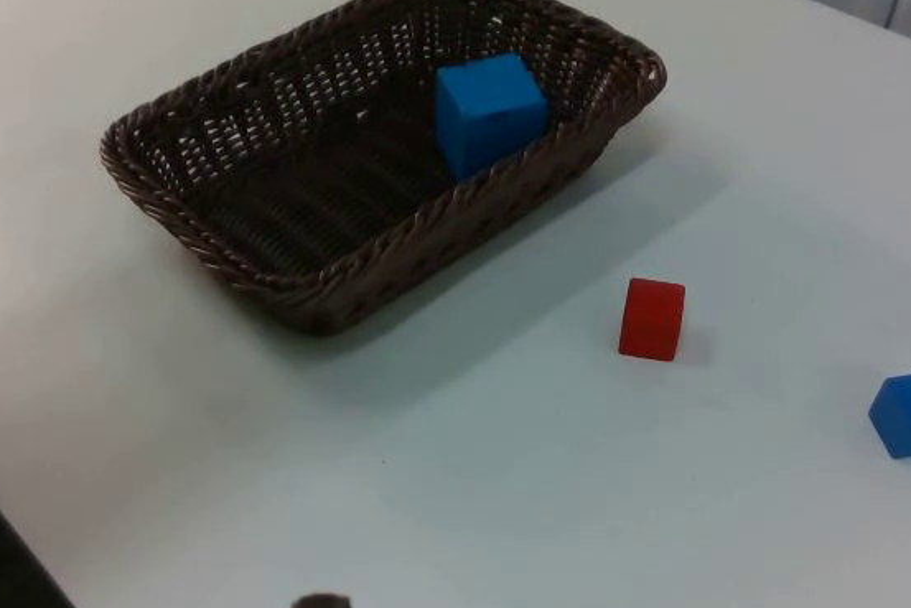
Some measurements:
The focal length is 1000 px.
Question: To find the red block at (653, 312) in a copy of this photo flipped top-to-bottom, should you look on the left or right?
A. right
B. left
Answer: A. right

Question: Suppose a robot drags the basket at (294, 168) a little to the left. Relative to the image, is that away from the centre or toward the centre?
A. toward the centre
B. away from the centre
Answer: B. away from the centre

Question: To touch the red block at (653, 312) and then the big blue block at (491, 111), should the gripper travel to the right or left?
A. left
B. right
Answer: A. left

